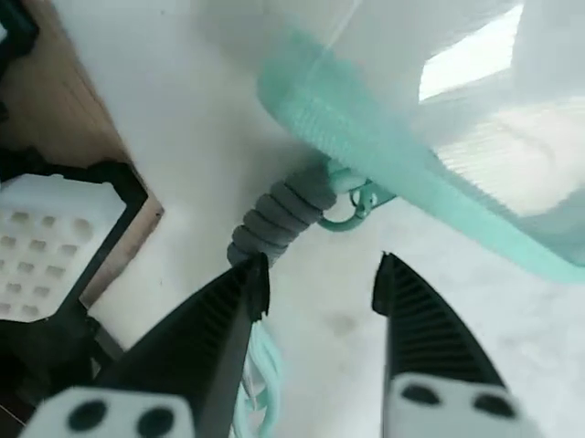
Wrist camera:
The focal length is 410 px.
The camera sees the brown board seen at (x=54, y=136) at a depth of 0.13 meters.
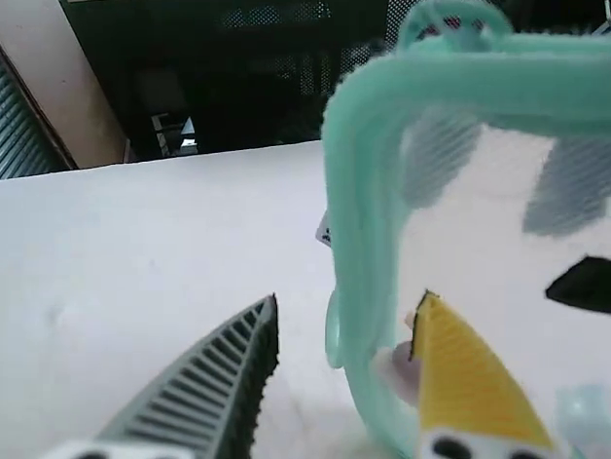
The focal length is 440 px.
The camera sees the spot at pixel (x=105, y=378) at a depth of 0.27 meters.
